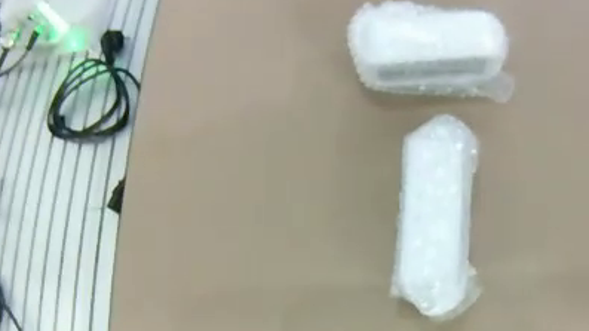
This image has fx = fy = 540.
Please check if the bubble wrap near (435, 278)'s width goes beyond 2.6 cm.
Yes.
